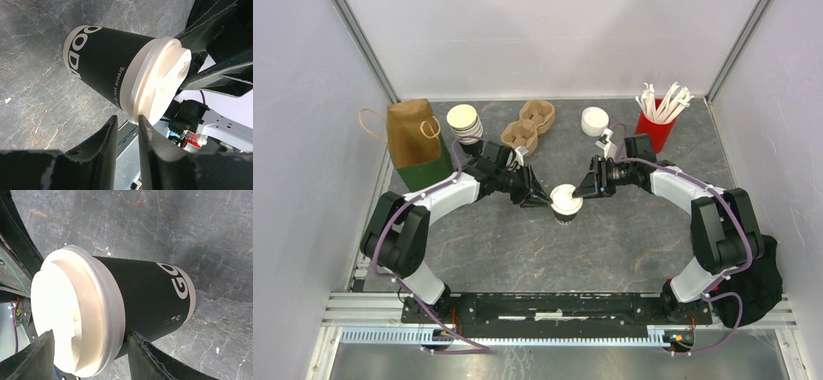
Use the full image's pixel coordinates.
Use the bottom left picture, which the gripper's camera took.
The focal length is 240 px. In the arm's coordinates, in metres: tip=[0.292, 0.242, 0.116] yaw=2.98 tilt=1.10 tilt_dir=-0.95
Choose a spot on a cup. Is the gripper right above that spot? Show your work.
Cup: pixel (147, 302)
Spot straight below the gripper: (90, 335)
Error right in the image ≈ 0.011 m
Error up in the image ≈ 0.019 m
Image right, in the arm's axes = (cos(yaw), sin(yaw)) = (cos(2.98), sin(2.98)) = (-0.987, 0.161)
Image up, in the arm's axes = (-sin(yaw), cos(yaw)) = (-0.161, -0.987)
Move = error right * image right + error up * image up = 0.011 * (-0.987, 0.161) + 0.019 * (-0.161, -0.987) = (-0.014, -0.017) m
Target = tip + move = (0.292, 0.242) + (-0.014, -0.017) = (0.278, 0.225) m
Length of the move = sqrt((-0.014)^2 + (-0.017)^2) = 0.022 m
Lined up (within 0.02 m)? 0.022 >= 0.02, so no
